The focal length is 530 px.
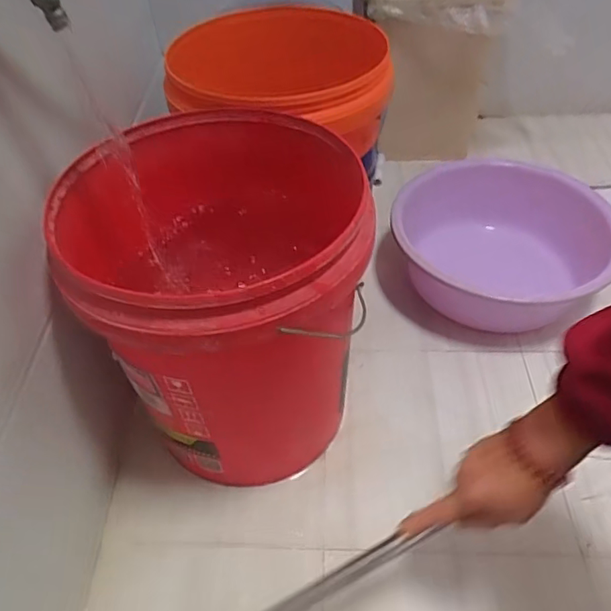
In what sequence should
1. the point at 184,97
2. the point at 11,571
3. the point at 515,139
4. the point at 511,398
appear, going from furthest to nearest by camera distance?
the point at 515,139, the point at 511,398, the point at 184,97, the point at 11,571

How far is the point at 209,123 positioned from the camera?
0.640 m

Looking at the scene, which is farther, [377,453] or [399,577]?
[377,453]

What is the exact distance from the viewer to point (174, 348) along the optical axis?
451 mm

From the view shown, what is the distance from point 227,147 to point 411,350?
0.421 m

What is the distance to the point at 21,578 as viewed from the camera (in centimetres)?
60.6

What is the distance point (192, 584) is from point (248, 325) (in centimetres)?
38.7

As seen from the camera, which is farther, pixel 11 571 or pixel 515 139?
pixel 515 139

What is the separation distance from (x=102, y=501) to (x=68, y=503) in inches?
1.48

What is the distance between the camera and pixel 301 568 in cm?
64.6

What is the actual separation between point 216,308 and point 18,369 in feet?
0.973

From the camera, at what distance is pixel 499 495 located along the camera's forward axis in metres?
0.460

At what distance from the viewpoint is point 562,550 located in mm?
629

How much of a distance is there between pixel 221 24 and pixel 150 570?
2.575ft

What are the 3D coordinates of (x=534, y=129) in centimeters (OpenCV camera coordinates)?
(58.3, -44.8, 135.9)

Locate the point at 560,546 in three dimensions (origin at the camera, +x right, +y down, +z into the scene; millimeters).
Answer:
(302, 284, 632)

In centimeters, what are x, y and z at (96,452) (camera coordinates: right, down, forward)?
(-24.9, 17.5, 63.7)

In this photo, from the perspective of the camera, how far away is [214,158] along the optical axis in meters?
0.655

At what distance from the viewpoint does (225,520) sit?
2.157ft

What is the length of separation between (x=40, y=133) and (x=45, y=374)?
256 mm

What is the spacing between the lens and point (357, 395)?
2.547ft

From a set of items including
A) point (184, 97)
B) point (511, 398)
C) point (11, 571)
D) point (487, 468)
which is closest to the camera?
point (487, 468)

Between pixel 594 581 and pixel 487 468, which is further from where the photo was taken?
pixel 594 581
